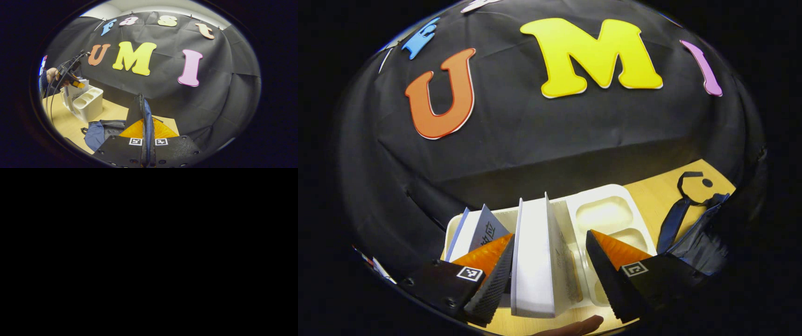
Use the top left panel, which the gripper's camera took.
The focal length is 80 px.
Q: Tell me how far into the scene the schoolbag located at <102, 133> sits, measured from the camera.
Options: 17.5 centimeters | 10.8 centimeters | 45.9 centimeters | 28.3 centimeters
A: 28.3 centimeters
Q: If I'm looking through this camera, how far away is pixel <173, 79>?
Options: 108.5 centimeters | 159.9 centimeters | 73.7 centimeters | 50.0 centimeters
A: 50.0 centimeters
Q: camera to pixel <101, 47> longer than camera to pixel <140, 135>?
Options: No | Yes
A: Yes
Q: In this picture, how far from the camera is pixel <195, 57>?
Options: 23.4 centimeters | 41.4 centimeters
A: 41.4 centimeters
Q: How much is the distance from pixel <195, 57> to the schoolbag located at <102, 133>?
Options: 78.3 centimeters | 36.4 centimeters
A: 78.3 centimeters
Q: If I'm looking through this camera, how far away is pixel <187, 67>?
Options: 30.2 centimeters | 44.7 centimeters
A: 44.7 centimeters
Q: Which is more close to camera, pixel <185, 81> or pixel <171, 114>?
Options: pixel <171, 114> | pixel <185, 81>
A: pixel <185, 81>
